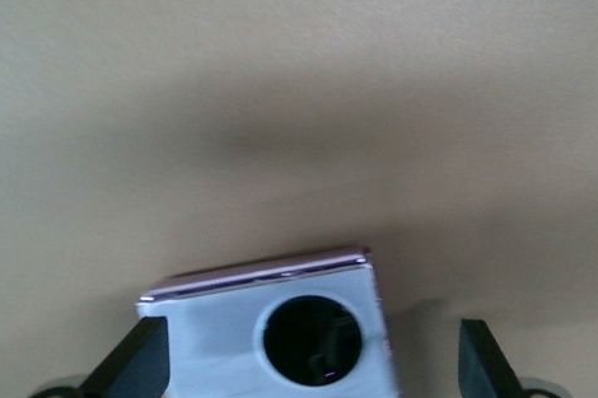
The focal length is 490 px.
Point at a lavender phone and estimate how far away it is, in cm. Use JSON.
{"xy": [275, 355], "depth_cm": 15.2}
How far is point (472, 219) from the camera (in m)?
0.157
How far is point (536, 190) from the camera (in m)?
0.155
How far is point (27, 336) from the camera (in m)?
0.170
